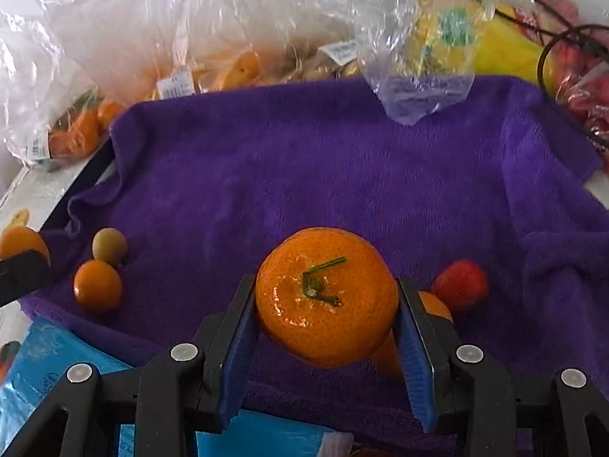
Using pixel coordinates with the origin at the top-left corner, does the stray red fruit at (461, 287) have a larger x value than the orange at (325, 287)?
Yes.
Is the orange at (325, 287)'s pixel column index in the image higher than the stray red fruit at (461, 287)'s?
No.
